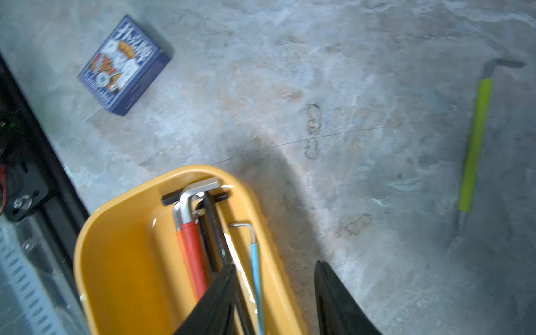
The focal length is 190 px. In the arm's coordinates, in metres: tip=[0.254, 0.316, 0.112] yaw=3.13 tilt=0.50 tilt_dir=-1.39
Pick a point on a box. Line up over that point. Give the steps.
Box: at (129, 60)
Going straight down, the gripper lands at: (282, 219)
Error right in the image ≈ -0.168 m
Error up in the image ≈ 0.159 m
Image right, in the arm's axes = (cos(yaw), sin(yaw)) = (cos(3.13), sin(3.13)) = (-1.000, 0.012)
Image up, in the arm's axes = (-sin(yaw), cos(yaw)) = (-0.012, -1.000)
Move = error right × image right + error up × image up = -0.168 × (-1.000, 0.012) + 0.159 × (-0.012, -1.000) = (0.166, -0.161) m
New position = tip + move = (0.254, 0.316) + (0.166, -0.161) = (0.420, 0.155) m
Length of the move = √(0.166² + (-0.161)²) = 0.231 m
Lined up to begin with (within 0.02 m)? 0.231 ≥ 0.02, so no
